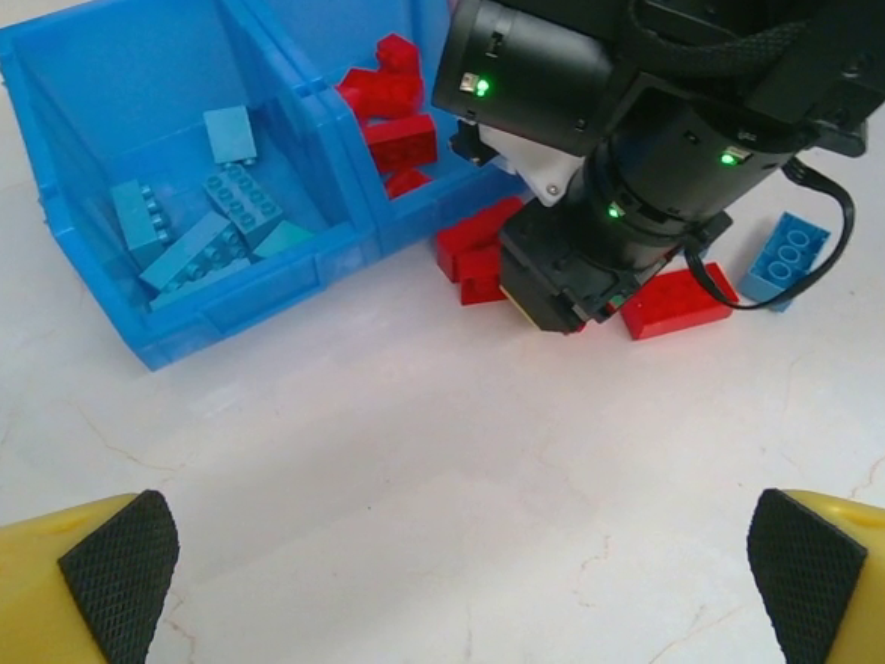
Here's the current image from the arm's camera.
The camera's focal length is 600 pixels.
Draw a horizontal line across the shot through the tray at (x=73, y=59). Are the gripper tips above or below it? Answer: In the shot, the gripper tips are below the tray at (x=73, y=59).
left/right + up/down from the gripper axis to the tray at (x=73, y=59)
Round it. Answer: Move 26 cm to the left and 5 cm up.
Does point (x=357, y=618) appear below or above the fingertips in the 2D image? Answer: Point (x=357, y=618) appears below the fingertips in the 2D image.
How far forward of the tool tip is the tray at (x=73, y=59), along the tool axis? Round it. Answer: Still 36 cm.
